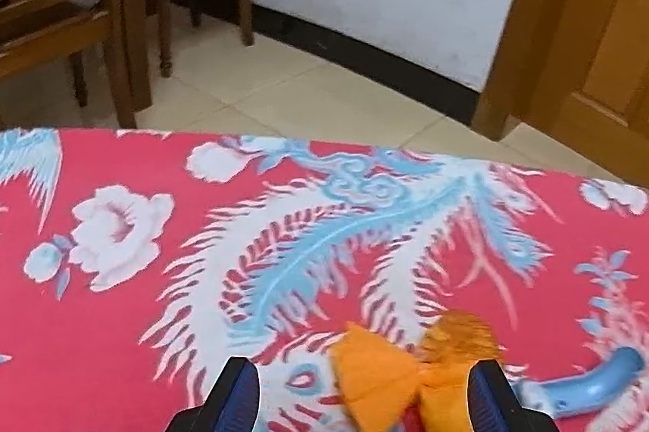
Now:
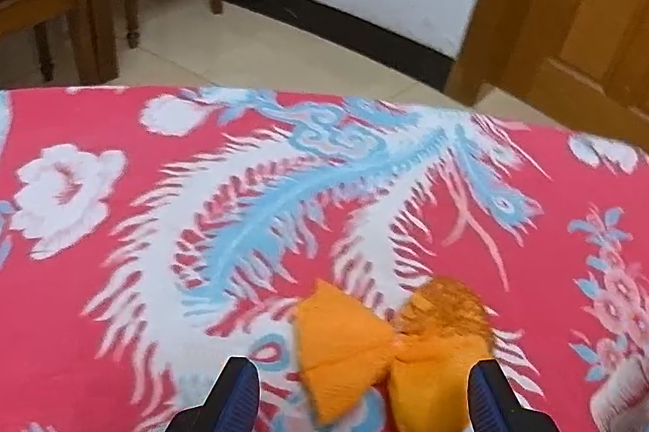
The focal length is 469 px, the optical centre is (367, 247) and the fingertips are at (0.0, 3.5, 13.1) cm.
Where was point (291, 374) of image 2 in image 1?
[323, 399]
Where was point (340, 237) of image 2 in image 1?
[368, 279]
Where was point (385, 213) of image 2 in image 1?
[408, 258]
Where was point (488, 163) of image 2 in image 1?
[503, 210]
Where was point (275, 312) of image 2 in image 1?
[310, 344]
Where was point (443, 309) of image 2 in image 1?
[458, 339]
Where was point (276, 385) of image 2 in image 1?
[309, 407]
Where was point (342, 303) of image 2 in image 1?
[369, 337]
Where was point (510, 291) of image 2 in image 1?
[518, 329]
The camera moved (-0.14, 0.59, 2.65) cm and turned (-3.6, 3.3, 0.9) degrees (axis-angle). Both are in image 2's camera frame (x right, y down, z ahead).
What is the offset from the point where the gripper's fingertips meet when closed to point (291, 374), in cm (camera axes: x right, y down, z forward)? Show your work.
Same point in image 1: (323, 399)
Lens distortion: small
With the camera's turn undone = (323, 399) rotated by (3.6, -3.3, -0.9) degrees = (299, 369)
Parallax in x = 299 − 291 = 8 px, too small to triangulate
Estimated depth ≈ 15.5 cm
Right of the camera ≈ -2.6 cm
Down from the camera ≈ 4.4 cm
From the fingertips = (right, down, depth) − fingertips = (-2.6, 4.4, 15.5) − (0.0, 3.5, 13.1) = (-2.6, 0.9, 2.4) cm
Is that point where the fingertips would close? no
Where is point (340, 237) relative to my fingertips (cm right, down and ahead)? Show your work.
Same point in image 1: (368, 279)
Lens distortion: small
With the camera's turn undone = (368, 279) rotated by (3.6, -3.3, -0.9) degrees = (341, 250)
Parallax in y = 250 − 237 = 13 px
Pixels from centre = 250 − 247 = 3 px
Depth = (focal length × move down − pixels from centre × move ahead) / parallax = (469 × 0.59 − 3 × 2.65) / 13 = (276.71 − 7.95) / 13 = 268.76 / 13 = 20.7 cm
Right of the camera = (x − centre x) × depth / focal length = (340 − 367) × 20.7 / 469 = -1.2 cm
Down from the camera = (y − centre y) × depth / focal length = (237 − 247) × 20.7 / 469 = -0.4 cm
From the fingertips = (right, down, depth) − fingertips = (-1.2, -0.4, 20.7) − (0.0, 3.5, 13.1) = (-1.2, -3.9, 7.6) cm
Is that point where the fingertips would close? no
